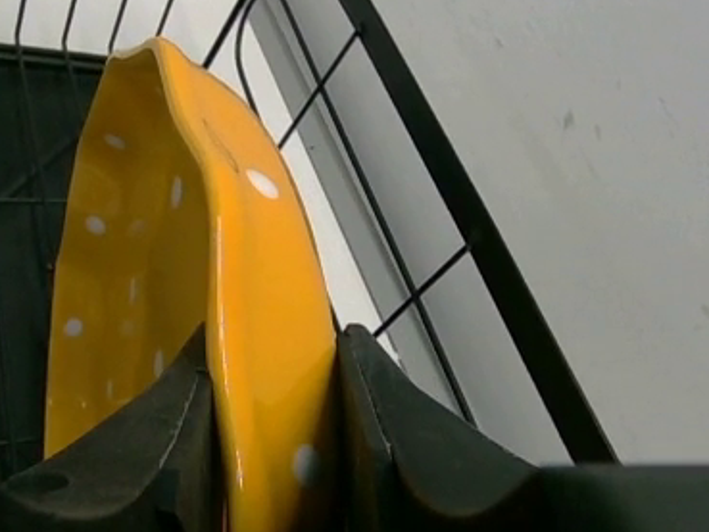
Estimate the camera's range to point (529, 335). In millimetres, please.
~259 mm
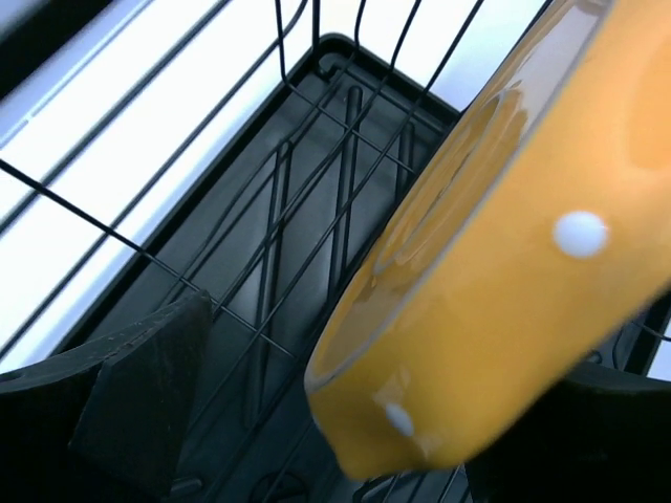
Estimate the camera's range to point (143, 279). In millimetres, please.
~249 mm
